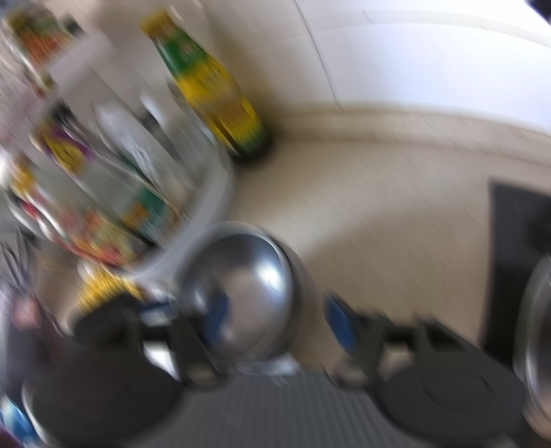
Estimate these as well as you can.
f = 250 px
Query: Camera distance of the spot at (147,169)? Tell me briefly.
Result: 33.1 centimeters, roughly.
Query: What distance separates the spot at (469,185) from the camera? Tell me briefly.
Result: The spot at (469,185) sits about 23.6 centimeters away.
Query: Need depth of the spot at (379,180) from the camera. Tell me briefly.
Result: Its depth is about 29.2 centimeters.
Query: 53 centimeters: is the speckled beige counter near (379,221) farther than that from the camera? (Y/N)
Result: N
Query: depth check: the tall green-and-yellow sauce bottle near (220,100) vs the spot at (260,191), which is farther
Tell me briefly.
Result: It would be the spot at (260,191).
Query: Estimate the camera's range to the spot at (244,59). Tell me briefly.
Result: Roughly 29.0 centimeters from the viewpoint.
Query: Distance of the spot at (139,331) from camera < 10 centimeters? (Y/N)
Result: Y
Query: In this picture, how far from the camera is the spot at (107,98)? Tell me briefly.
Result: Somewhere near 41.2 centimeters.
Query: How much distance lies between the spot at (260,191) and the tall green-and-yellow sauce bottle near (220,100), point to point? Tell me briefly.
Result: That's roughly 14.3 centimeters.
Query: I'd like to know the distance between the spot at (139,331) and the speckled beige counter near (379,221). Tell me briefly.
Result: approx 25.9 centimeters
